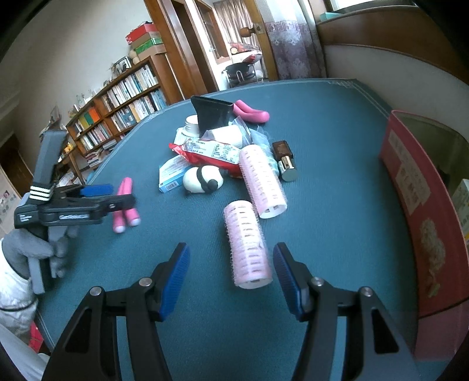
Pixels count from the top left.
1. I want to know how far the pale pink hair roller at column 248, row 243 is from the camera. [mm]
122 millimeters.
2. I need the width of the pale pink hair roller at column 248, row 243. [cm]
2.5 centimeters.
